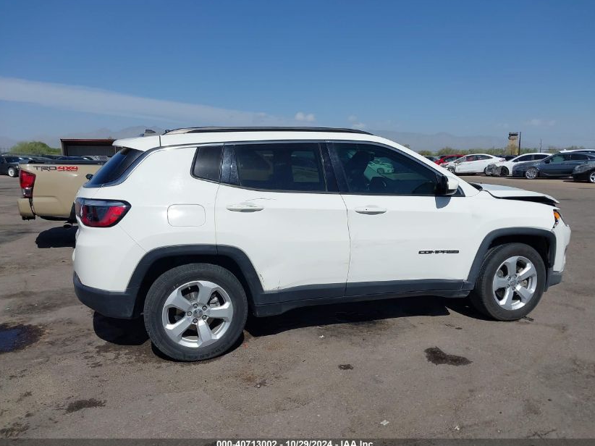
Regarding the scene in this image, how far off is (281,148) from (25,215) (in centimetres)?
603

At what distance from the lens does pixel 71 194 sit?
8.29 metres

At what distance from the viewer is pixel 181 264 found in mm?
4063

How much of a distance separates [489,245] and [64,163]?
23.0 ft

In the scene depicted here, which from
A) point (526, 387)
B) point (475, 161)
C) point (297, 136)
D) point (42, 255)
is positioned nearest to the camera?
point (526, 387)

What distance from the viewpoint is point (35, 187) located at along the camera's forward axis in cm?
823

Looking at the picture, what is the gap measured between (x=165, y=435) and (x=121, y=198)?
1.77 meters

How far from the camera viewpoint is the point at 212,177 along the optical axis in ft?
13.3

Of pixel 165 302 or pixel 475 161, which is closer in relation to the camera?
pixel 165 302

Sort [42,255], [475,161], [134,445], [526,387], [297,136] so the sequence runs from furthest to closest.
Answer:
[475,161]
[42,255]
[297,136]
[526,387]
[134,445]

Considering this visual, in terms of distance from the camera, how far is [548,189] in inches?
811

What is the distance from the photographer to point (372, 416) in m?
3.29

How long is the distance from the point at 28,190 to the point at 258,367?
6.16m

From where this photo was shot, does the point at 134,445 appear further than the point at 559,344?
No

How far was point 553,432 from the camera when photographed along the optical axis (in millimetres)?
3107

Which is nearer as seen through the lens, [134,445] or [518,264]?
[134,445]

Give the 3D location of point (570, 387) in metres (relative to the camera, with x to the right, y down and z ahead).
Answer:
(2.00, 1.21, 3.66)

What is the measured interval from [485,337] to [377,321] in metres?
1.04

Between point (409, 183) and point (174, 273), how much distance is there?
2.26 metres

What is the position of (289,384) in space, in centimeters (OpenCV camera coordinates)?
(-6, 121, 373)

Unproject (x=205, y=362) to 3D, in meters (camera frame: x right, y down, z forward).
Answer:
(-0.76, 1.15, 4.11)

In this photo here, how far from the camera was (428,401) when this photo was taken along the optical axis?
348 cm

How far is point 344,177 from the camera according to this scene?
4400 mm
